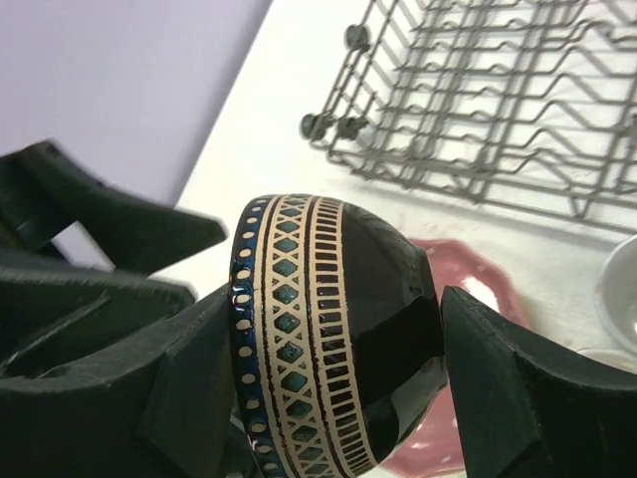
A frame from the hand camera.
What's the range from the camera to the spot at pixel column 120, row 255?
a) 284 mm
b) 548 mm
a
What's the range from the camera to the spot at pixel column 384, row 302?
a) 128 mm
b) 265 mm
a
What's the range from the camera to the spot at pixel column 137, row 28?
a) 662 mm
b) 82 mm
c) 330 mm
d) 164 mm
a
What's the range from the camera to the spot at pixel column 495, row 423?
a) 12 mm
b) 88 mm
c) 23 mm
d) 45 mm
b
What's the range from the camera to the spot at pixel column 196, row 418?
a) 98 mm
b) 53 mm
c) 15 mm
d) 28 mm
a
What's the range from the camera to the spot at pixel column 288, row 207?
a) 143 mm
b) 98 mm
a
